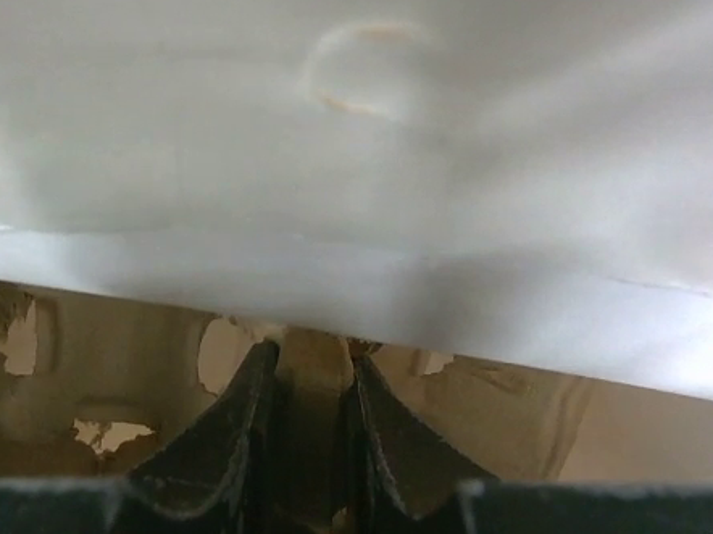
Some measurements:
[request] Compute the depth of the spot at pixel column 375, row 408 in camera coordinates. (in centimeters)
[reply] 9.0 centimeters.
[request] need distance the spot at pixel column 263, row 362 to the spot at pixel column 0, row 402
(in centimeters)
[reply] 7.1 centimeters.
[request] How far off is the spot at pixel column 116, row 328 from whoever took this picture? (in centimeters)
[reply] 14.9 centimeters.
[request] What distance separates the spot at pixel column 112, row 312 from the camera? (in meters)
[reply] 0.149 meters.
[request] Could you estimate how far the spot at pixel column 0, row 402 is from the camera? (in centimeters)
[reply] 13.8 centimeters.
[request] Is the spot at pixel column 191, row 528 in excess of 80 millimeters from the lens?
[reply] No.
